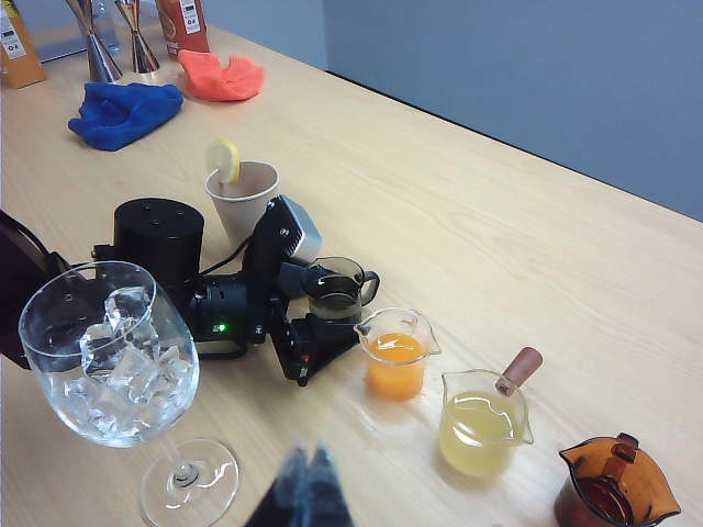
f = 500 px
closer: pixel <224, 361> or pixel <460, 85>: pixel <224, 361>
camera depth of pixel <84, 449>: 0.403 metres
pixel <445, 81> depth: 2.200 metres
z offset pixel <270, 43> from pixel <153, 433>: 2.160 metres
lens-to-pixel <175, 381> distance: 0.273 metres
